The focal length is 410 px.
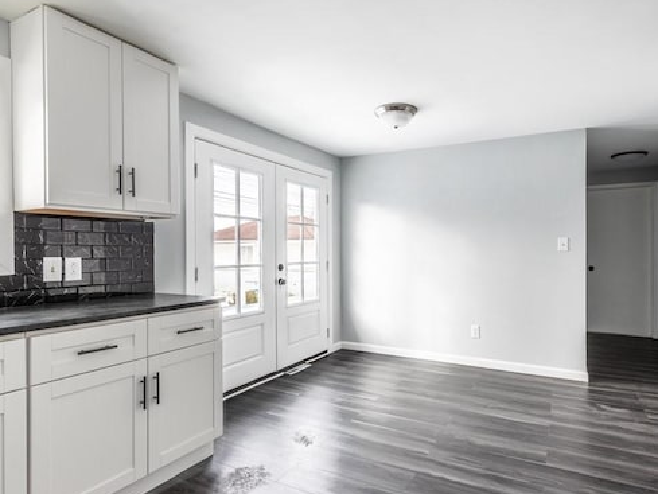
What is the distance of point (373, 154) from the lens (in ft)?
15.0

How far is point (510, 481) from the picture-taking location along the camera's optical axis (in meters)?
1.98

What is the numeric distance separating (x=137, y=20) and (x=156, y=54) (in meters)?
0.34

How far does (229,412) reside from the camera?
2.99m

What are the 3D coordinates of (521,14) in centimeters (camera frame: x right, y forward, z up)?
(89, 181, 107)

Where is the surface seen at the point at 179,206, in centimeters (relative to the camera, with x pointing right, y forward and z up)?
(-96, 276, 26)

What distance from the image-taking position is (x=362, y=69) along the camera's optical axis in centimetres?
245

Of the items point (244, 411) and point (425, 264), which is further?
point (425, 264)

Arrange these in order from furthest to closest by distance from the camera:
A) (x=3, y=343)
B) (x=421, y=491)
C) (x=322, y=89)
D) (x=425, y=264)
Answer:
(x=425, y=264) → (x=322, y=89) → (x=421, y=491) → (x=3, y=343)

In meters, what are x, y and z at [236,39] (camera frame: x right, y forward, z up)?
(-0.47, 2.17, 1.07)

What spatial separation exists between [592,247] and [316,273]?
4079 millimetres

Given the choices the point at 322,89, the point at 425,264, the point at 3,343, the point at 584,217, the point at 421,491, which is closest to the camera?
the point at 3,343

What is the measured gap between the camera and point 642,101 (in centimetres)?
279

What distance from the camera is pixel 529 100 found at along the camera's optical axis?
285 cm

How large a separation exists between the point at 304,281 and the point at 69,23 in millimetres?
2831

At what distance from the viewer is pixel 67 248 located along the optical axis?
7.55 ft

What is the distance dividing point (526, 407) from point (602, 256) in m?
3.68

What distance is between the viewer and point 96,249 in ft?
7.95

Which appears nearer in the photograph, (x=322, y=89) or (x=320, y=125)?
(x=322, y=89)

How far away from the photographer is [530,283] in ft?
12.2

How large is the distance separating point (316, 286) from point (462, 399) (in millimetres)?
1947

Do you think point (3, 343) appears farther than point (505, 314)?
No

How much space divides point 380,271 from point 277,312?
1.32 meters
